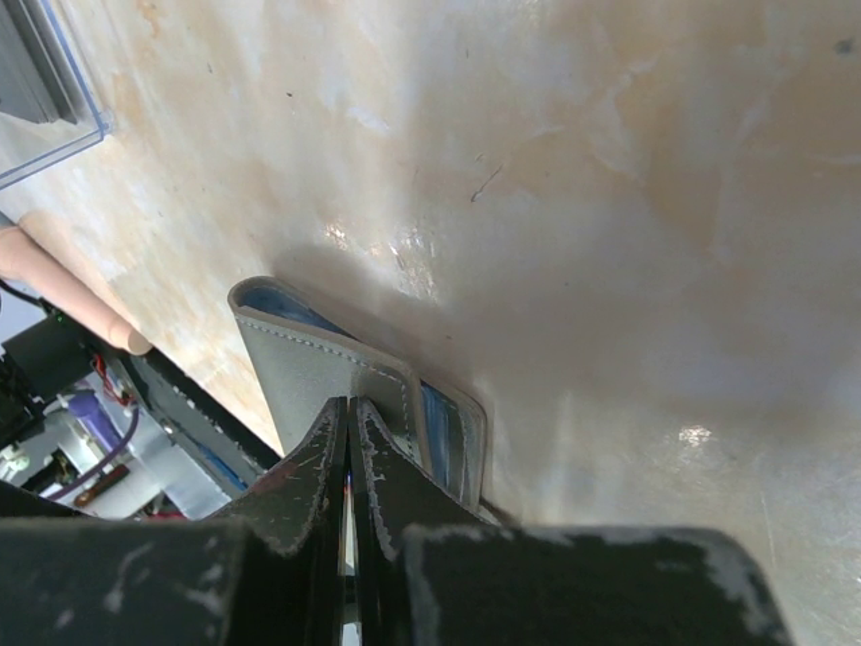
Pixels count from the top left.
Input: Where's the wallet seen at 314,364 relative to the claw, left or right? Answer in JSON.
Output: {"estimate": "left"}
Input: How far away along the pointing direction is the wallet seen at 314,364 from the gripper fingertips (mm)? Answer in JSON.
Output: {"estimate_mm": 11}
